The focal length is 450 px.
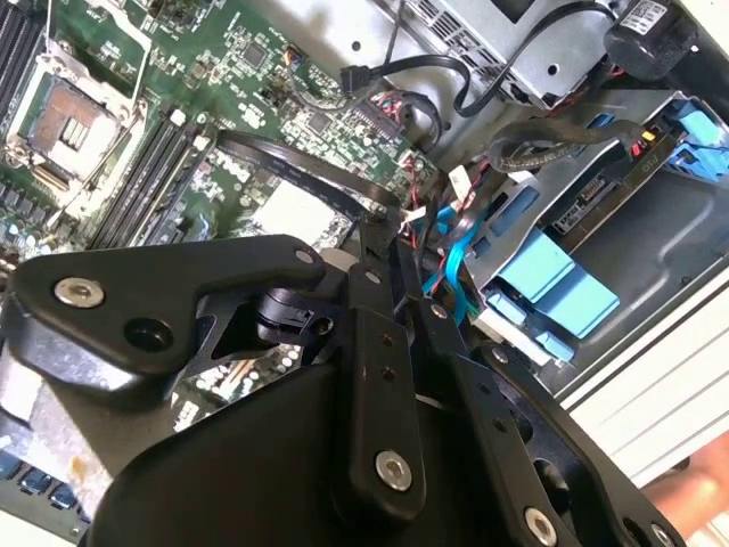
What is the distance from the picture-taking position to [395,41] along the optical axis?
29.7 centimetres

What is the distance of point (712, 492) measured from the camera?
56.1cm

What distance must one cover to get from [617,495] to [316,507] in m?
0.059

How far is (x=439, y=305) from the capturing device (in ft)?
0.416

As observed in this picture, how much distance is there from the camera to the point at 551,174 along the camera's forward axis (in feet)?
0.715

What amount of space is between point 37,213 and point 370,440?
36.6 centimetres

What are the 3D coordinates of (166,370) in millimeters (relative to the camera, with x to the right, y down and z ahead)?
(-28, 14, 65)

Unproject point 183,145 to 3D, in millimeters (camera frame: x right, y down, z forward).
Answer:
(-120, -85, 300)

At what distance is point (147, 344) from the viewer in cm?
6.8

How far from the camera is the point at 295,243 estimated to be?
0.371ft

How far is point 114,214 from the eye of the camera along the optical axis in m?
0.329

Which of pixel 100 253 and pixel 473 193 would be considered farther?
pixel 473 193

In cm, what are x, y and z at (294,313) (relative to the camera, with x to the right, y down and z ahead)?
(-1.6, 1.0, 10.6)

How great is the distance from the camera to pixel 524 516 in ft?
0.212

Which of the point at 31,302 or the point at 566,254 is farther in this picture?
the point at 566,254

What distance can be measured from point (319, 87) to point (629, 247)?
0.215 metres

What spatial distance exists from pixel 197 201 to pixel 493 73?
8.64 inches

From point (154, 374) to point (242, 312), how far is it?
0.040 metres

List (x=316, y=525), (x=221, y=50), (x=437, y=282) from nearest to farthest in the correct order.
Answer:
(x=316, y=525) → (x=437, y=282) → (x=221, y=50)

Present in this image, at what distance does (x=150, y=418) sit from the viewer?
6.6 centimetres

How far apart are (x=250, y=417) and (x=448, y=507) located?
0.034 metres

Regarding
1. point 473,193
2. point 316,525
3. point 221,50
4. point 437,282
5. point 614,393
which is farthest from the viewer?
point 614,393

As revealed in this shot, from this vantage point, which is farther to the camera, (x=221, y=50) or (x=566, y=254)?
(x=221, y=50)
